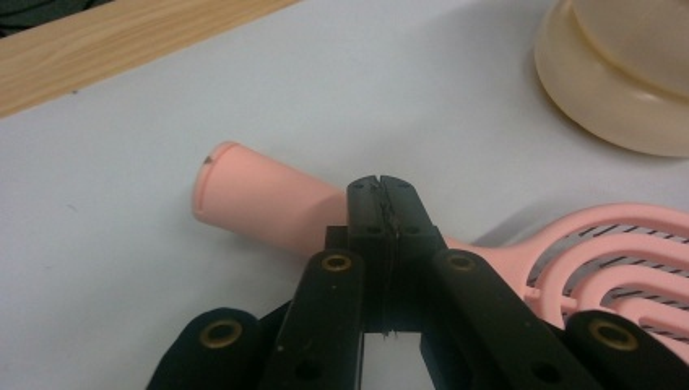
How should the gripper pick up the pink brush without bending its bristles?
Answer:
Grip it gently around the handle and keep the jaws away from the bristles.
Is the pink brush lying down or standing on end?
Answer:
Lying down
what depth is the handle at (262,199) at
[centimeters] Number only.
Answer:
11.4
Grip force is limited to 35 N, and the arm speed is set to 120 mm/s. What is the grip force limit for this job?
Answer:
35 N
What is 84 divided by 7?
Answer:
84 divided by 7 is 12.
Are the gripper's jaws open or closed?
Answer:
The gripper's jaws look closed, with the tips together.
